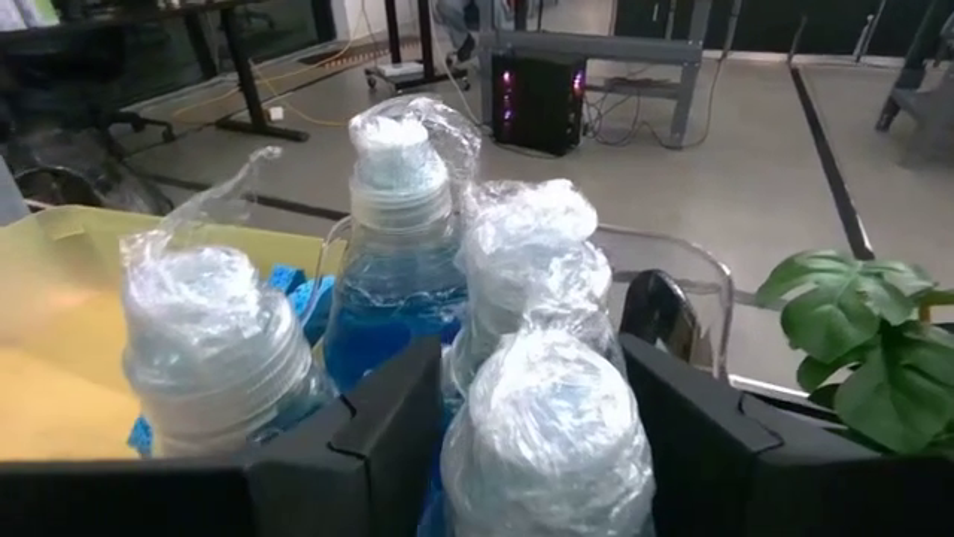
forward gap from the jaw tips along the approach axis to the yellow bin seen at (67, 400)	13.6 cm.
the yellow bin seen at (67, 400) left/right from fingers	Left 25.4 cm.
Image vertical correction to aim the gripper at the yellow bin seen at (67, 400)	Down.
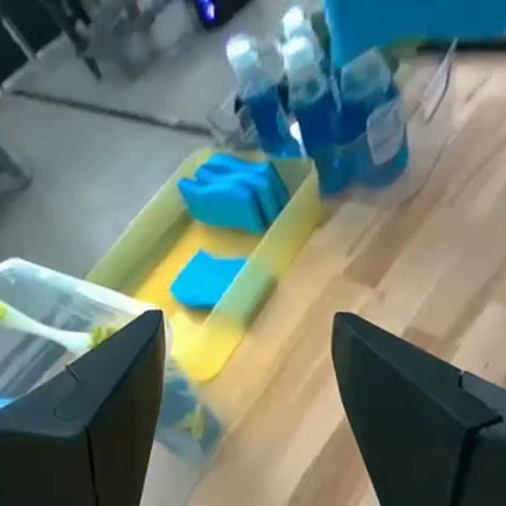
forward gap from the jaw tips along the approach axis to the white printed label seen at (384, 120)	37.7 cm.
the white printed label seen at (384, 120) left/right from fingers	Right 15.9 cm.
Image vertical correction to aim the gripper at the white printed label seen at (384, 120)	Up.
